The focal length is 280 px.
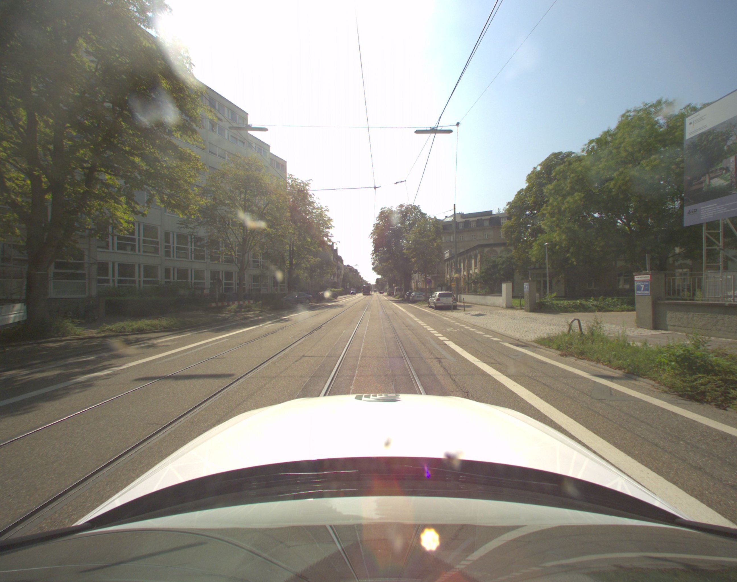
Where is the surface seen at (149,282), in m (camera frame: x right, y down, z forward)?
(-22.20, -0.70, 27.31)

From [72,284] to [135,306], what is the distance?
3211mm

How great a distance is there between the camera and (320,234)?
3849 centimetres

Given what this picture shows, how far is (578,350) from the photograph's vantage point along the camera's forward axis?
264 inches

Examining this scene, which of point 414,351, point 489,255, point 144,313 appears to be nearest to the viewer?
point 414,351

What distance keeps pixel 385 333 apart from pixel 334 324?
3555 mm

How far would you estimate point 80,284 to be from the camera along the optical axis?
16.9 m

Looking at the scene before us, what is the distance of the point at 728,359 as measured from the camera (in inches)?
177

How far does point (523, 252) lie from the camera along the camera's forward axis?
125ft

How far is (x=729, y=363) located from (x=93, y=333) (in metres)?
16.9

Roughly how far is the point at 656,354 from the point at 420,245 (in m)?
24.7

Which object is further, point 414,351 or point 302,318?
point 302,318

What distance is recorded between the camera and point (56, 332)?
9.09 m

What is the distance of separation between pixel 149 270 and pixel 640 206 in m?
39.9

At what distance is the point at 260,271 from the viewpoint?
143 ft

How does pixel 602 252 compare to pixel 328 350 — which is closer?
pixel 328 350

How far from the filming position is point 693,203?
881 centimetres

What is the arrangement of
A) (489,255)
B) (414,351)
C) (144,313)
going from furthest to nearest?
1. (489,255)
2. (144,313)
3. (414,351)

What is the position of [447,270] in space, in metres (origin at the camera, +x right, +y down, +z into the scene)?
(16.07, -4.01, 59.85)

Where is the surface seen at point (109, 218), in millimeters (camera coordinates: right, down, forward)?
(-11659, -3112, 12187)

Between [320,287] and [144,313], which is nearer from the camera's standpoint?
[144,313]

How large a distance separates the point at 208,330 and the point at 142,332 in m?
2.10

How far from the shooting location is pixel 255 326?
12.0 metres
